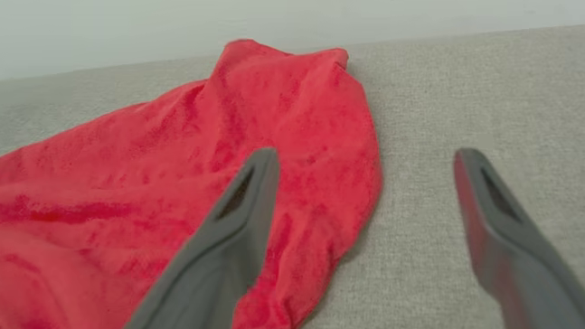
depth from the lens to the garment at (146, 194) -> Approximately 277 millimetres
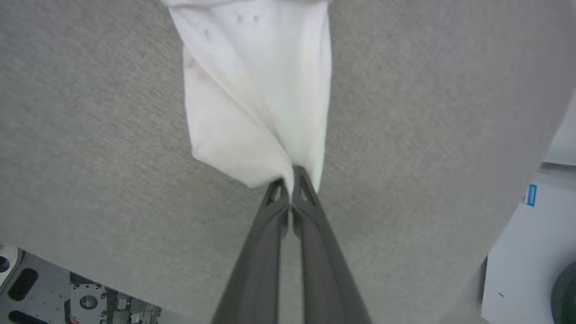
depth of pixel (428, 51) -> Approximately 153 millimetres
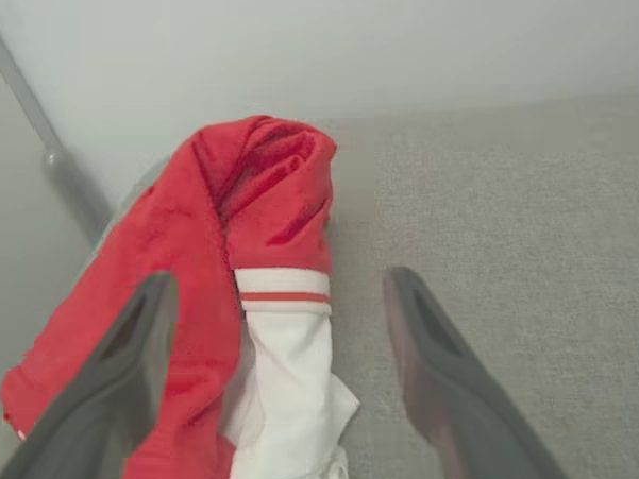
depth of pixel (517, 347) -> Approximately 242 millimetres
